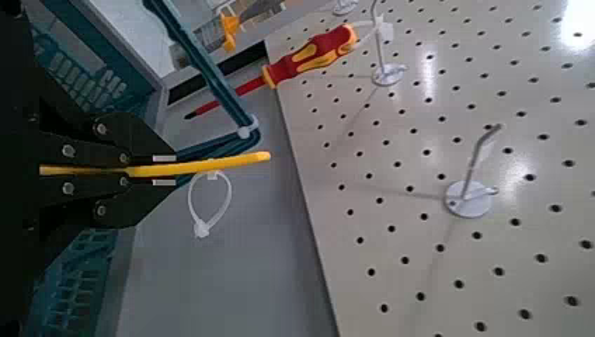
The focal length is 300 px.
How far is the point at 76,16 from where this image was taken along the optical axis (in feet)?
0.948

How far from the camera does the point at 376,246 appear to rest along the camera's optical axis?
0.852 feet

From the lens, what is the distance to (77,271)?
0.232m

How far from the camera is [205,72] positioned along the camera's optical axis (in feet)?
0.632

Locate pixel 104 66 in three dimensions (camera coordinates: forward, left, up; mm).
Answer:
(322, 208, 111)

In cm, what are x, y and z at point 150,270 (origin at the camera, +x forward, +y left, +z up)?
(38.1, 18.7, -12.6)

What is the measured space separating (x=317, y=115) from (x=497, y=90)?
18.5cm

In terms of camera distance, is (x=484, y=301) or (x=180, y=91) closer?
(x=484, y=301)

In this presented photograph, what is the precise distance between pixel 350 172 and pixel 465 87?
0.144m

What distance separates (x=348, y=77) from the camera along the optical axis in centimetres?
37.7

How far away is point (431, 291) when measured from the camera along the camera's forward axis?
0.746 ft

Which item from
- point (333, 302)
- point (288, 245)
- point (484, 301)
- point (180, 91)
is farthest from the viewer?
point (180, 91)

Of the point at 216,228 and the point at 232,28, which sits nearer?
the point at 216,228

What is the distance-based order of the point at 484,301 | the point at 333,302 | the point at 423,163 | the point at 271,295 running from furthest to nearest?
the point at 271,295 → the point at 423,163 → the point at 333,302 → the point at 484,301

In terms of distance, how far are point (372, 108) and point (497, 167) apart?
0.449 ft

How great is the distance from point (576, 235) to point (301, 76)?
330 mm

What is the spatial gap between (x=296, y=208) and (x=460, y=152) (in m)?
0.175

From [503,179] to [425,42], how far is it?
194mm

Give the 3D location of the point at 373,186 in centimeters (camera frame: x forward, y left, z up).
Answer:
(29.0, -7.2, -1.5)

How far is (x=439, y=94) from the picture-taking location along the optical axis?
0.313 metres

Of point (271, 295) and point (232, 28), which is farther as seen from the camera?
point (232, 28)

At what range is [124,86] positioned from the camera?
33.8cm

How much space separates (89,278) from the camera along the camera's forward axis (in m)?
0.222
